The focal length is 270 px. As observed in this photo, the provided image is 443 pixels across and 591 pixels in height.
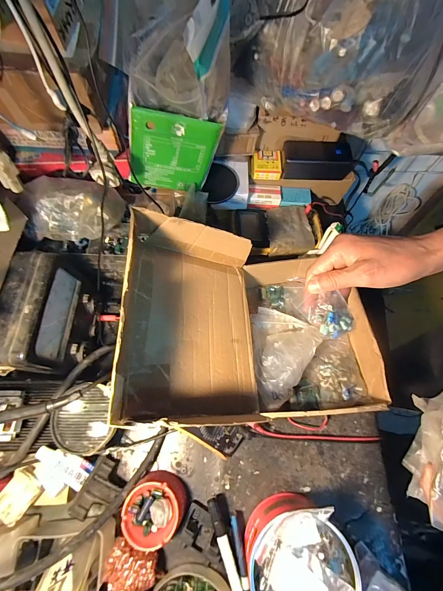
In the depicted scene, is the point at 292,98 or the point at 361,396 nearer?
the point at 292,98

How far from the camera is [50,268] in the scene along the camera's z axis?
371mm

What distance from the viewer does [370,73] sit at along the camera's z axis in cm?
32.4

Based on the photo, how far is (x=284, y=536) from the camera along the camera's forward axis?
1.121ft

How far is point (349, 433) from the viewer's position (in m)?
0.451

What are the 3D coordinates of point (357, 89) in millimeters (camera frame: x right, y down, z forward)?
(171, -260, 344)

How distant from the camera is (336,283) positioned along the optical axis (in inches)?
12.13

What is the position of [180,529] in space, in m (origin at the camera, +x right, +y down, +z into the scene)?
(-0.059, 0.337, 0.391)

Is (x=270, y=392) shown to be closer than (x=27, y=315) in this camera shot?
No

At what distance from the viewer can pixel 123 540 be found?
37.0 cm

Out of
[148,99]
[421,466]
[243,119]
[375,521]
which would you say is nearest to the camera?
[421,466]

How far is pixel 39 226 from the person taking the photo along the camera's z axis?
43.1 cm

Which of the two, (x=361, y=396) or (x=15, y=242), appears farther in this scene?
(x=361, y=396)

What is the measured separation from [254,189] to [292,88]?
20.2 centimetres

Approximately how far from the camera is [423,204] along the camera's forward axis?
819mm

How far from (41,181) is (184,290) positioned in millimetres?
296

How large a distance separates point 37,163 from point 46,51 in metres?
0.307

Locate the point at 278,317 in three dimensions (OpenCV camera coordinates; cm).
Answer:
(10.3, 4.0, 49.3)

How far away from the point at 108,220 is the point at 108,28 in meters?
0.220

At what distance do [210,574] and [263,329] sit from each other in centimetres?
35.4

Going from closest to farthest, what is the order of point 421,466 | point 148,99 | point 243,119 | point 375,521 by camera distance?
point 421,466
point 148,99
point 375,521
point 243,119

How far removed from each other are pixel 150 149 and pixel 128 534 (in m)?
0.546

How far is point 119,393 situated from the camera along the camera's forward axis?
1.019 feet
